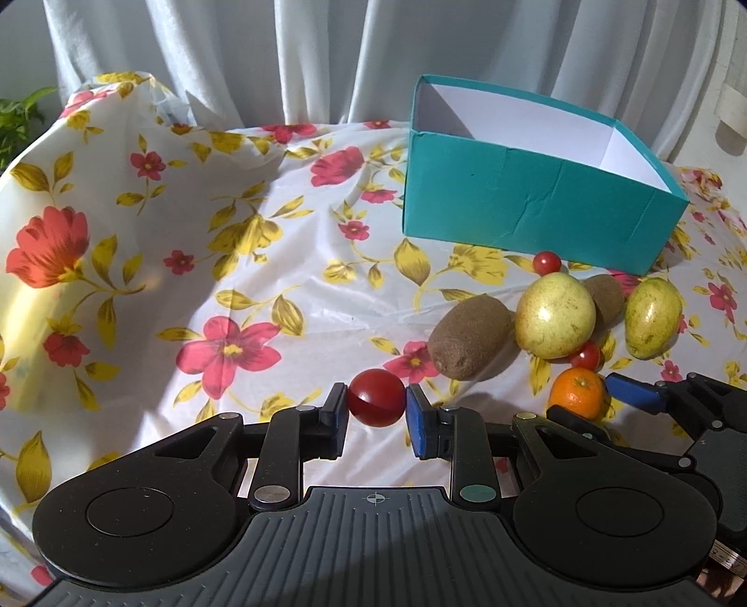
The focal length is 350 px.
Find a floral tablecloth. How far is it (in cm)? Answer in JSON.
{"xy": [196, 262], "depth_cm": 30.7}
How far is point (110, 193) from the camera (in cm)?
24.8
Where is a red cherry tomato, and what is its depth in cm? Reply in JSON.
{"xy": [376, 404], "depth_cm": 13.7}
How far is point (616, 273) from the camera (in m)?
0.305
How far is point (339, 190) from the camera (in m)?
0.361
